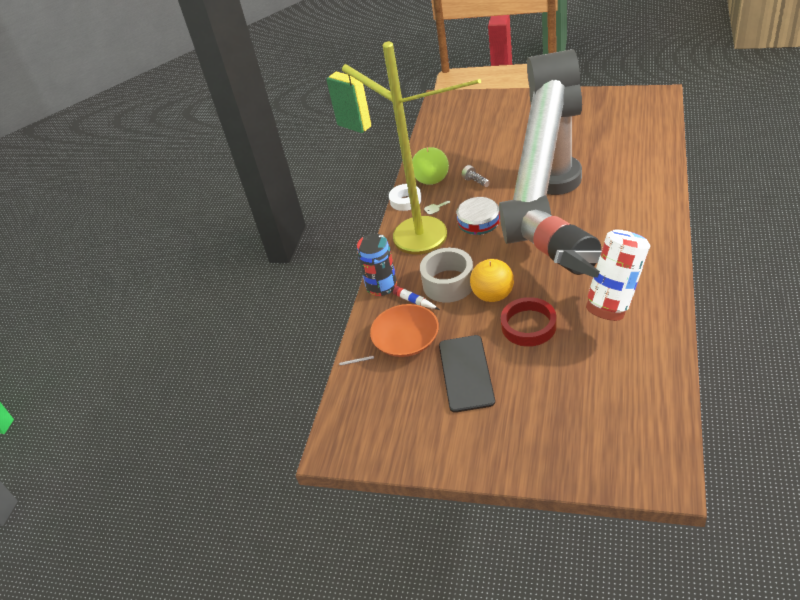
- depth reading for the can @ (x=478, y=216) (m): 1.61
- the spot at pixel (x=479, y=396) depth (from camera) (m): 1.32
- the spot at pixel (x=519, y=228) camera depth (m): 1.48
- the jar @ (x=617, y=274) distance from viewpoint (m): 1.28
